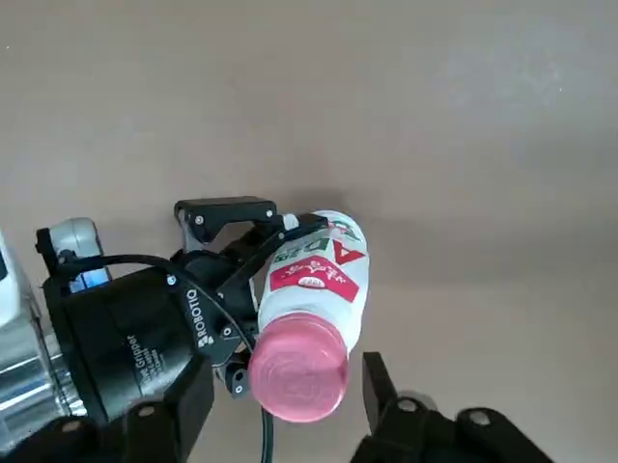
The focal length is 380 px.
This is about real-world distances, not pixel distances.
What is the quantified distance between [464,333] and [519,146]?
6.65 inches

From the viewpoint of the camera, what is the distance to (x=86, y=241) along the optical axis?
245mm

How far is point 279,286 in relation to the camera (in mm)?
186

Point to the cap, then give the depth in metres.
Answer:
[296, 367], 0.146 metres

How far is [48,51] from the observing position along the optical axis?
32.6 cm

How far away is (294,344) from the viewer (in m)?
0.146

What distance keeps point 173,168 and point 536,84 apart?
30.9 centimetres

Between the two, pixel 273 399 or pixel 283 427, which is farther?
pixel 283 427

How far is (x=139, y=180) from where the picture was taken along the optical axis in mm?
341

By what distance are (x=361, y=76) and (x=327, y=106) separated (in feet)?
0.117

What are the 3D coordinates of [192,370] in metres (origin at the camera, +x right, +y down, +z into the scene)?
(-0.041, 0.047, 0.128)

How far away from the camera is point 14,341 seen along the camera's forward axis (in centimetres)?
16.1

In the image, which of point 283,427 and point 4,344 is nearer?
point 4,344

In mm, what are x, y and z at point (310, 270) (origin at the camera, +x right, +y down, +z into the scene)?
(0, 19, 191)

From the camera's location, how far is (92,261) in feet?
0.777

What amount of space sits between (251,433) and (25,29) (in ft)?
1.423

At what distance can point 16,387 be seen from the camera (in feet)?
0.503
